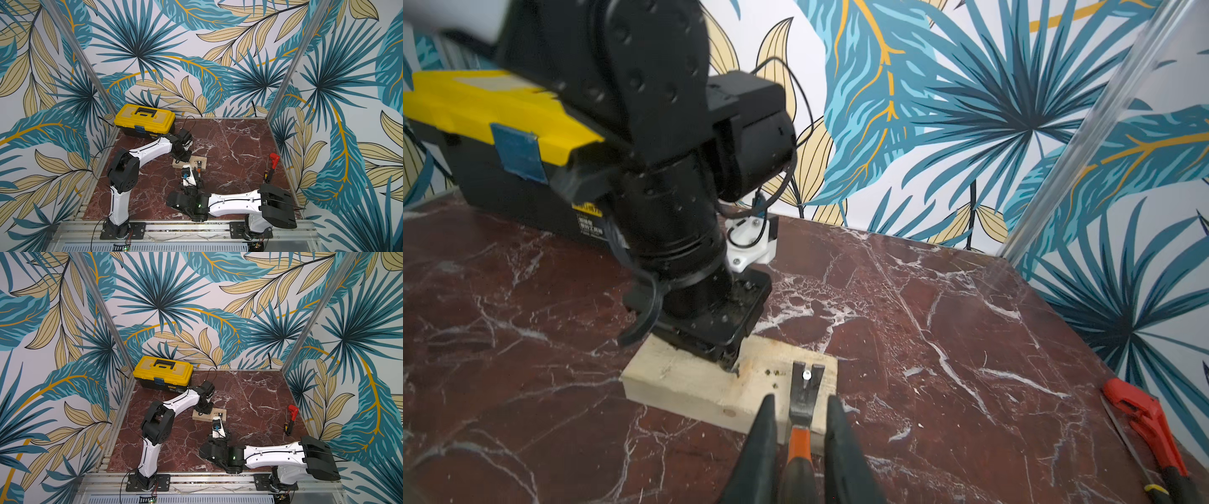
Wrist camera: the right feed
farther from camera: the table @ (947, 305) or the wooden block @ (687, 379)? the table
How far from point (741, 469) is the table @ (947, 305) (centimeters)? roughly 52.0 centimetres
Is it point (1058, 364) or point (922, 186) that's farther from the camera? point (922, 186)
